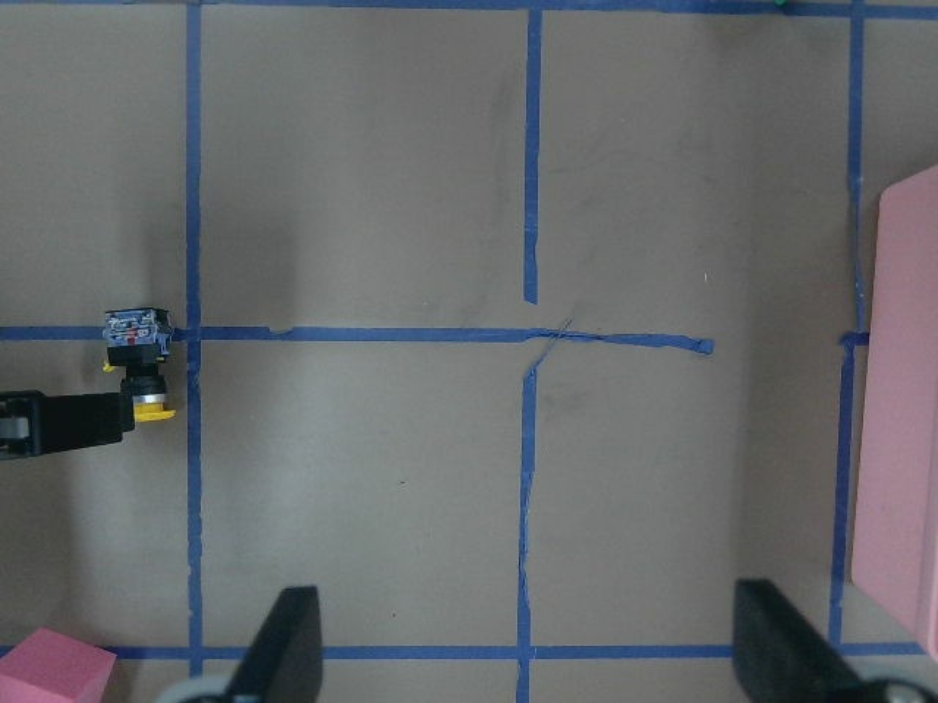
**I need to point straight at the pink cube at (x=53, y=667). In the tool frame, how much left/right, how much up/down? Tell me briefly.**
Shift 30cm left and 19cm down.

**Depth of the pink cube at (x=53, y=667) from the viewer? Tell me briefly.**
Estimated at 46cm.

